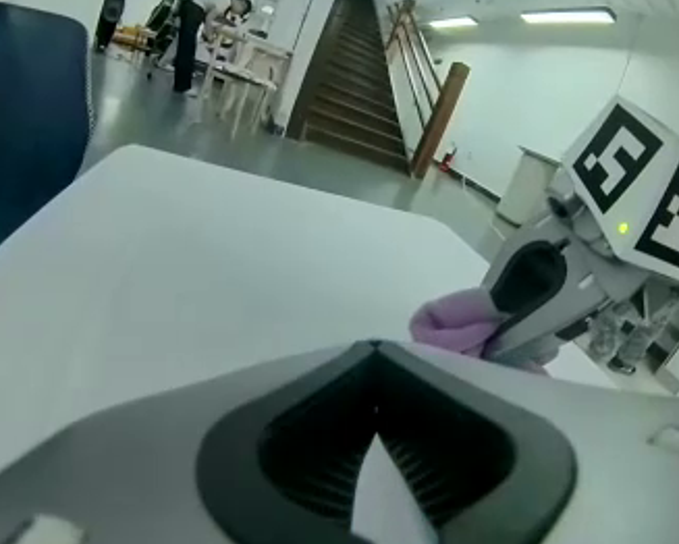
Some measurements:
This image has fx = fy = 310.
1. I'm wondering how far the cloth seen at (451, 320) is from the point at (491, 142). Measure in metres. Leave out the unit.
3.84
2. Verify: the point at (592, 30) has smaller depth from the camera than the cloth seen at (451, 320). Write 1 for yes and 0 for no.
0
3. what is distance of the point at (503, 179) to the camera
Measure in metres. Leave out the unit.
3.18
